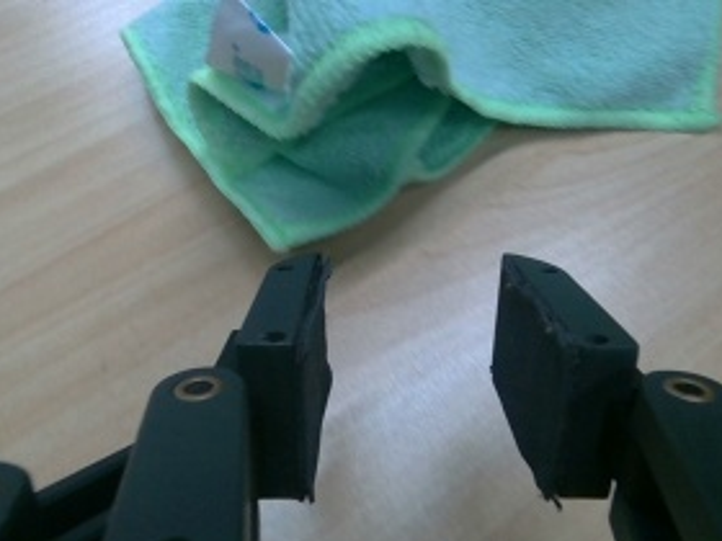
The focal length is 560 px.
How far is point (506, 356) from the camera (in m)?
0.105
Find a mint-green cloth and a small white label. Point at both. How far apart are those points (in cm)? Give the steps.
Mint-green cloth: pixel (416, 70), depth ~ 17.5 cm
Small white label: pixel (248, 55), depth ~ 16.0 cm
Gap in the image plane ~ 4.9 cm
Depth gap = 17.5 - 16.0 = 1.5 cm
Total distance = sqrt(gap in the image plane**2 + depth gap**2) = sqrt(4.9**2 + 1.5**2) = 5.1 cm
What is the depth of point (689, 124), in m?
0.187
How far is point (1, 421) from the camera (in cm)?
14.0
